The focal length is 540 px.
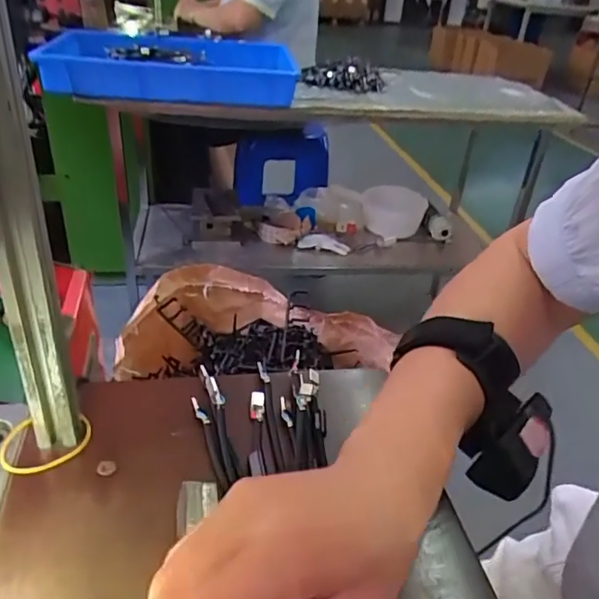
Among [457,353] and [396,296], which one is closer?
[457,353]

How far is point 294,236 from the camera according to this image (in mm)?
1682

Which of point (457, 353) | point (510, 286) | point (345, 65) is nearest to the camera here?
point (457, 353)

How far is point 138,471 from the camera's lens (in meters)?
0.292

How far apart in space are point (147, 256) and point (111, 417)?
1267 mm

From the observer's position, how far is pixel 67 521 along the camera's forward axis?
264mm

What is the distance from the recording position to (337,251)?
65.20 inches

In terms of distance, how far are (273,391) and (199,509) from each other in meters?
0.103

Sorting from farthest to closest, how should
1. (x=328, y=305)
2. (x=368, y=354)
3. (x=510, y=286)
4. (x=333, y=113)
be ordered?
1. (x=328, y=305)
2. (x=333, y=113)
3. (x=368, y=354)
4. (x=510, y=286)

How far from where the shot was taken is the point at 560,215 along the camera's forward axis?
312 millimetres

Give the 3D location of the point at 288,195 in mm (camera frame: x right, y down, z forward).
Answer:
(-51, -460, 2388)

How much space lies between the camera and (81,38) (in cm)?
134.9

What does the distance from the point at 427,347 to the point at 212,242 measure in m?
1.373

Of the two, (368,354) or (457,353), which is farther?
(368,354)

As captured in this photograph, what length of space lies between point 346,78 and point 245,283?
837 mm

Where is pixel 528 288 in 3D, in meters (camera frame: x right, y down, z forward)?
(0.150, -0.008, 0.354)

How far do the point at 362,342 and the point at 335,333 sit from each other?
40 millimetres

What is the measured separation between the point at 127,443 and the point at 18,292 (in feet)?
0.358

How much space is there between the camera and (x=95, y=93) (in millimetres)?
1148

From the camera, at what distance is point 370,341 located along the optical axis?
2.423 feet

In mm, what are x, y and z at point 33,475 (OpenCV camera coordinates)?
(-139, 92, 283)

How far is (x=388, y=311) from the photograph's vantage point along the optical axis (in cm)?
173.8

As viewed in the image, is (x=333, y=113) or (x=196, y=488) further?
(x=333, y=113)
